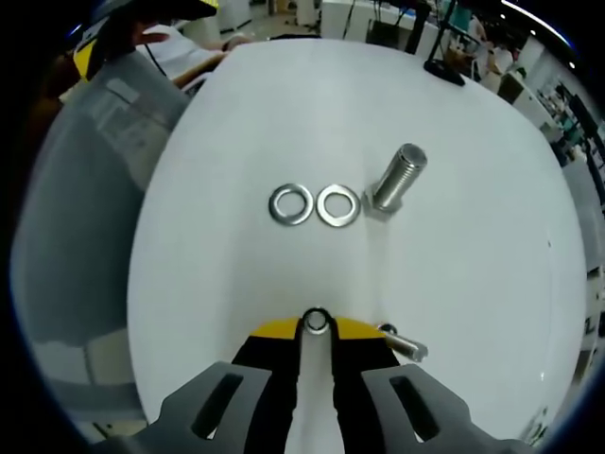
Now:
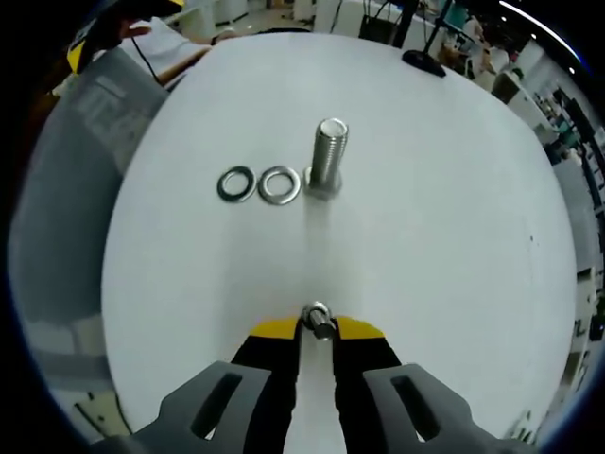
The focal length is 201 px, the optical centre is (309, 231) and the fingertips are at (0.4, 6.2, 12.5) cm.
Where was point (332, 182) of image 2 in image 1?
[396, 204]
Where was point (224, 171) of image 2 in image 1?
[272, 189]
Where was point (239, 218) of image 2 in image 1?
[297, 243]
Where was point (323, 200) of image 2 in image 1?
[382, 221]
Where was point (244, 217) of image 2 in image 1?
[300, 239]
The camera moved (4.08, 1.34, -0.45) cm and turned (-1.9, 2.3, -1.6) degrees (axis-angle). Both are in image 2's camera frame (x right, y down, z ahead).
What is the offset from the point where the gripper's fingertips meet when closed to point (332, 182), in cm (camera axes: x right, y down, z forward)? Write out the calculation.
In image 1: (396, 204)
Lens distortion: too large to triangulate
Depth: about 14.4 cm
Right of the camera = (x - centre x) * depth / focal length = (332 - 309) * 14.4 / 201 = 1.6 cm
Down from the camera = (y - centre y) * depth / focal length = (182 - 231) * 14.4 / 201 = -3.5 cm
From the fingertips = (right, down, depth) - fingertips = (1.6, -3.5, 14.4) - (0.4, 6.2, 12.5) = (1.2, -9.7, 1.9) cm
Would closing now pinch that exact spot? no
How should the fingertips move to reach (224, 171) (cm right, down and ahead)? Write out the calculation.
In image 1: (272, 189)
Lens distortion: too large to triangulate
Depth: about 16.4 cm
Right of the camera: about -7.7 cm
Down from the camera: about -5.4 cm
From the fingertips = (right, down, depth) - fingertips = (-7.7, -5.4, 16.4) - (0.4, 6.2, 12.5) = (-8.1, -11.6, 3.9) cm
Would closing now pinch that exact spot? no
